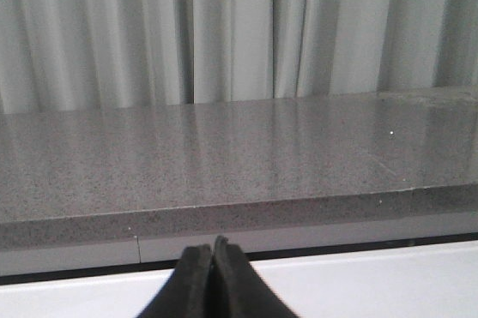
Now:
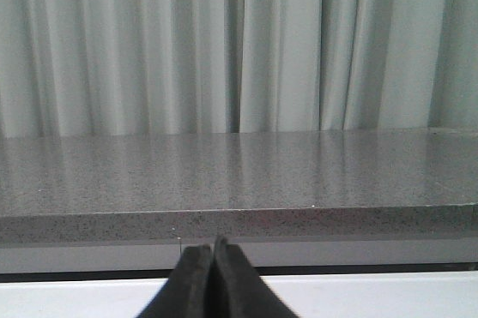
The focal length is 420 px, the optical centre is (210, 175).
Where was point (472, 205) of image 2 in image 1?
[412, 190]
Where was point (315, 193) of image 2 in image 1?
[267, 182]
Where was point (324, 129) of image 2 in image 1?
[278, 97]
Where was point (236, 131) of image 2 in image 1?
[190, 102]
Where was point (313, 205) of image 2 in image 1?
[265, 197]
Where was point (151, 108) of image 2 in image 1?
[100, 81]
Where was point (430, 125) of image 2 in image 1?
[379, 89]
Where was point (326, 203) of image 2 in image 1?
[278, 194]
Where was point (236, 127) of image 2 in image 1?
[190, 97]
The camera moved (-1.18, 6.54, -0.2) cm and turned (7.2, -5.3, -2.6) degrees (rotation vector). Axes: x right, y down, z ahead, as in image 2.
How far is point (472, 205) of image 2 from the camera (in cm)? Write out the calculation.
Same point in image 1: (412, 190)
Lens distortion: small
Without the rotation = (412, 190) rotated by (-7.2, 5.3, 2.6) degrees = (463, 256)
Shift in y = 256 - 205 = 51 px
Pixels from centre = 256 - 175 = 81 px
Depth = (focal length * move down - pixels from centre * move ahead) / shift = (420 * 6.54 - 81 * (-0.2)) / 51 = (2746.8 - (-16.2)) / 51 = 2763 / 51 = 54.2 cm
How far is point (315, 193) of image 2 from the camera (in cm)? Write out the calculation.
Same point in image 1: (267, 182)
Lens distortion: small
Without the rotation = (267, 182) rotated by (-7.2, 5.3, 2.6) degrees = (306, 239)
Shift in y = 239 - 193 = 46 px
Pixels from centre = 239 - 175 = 64 px
Depth = (focal length * move down - pixels from centre * move ahead) / shift = (420 * 6.54 - 64 * (-0.2)) / 46 = (2746.8 - (-12.8)) / 46 = 2759.6 / 46 = 60.0 cm
